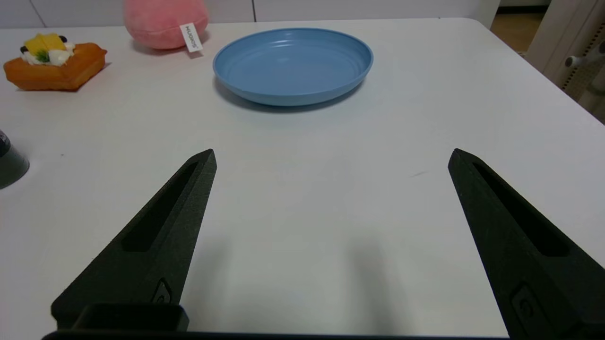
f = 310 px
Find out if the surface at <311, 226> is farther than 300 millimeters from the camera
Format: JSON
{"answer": false}
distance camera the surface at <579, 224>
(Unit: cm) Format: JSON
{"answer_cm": 22.2}
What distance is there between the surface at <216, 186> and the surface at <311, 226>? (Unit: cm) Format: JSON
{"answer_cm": 9.1}
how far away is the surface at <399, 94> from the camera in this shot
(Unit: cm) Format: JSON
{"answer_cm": 36.3}
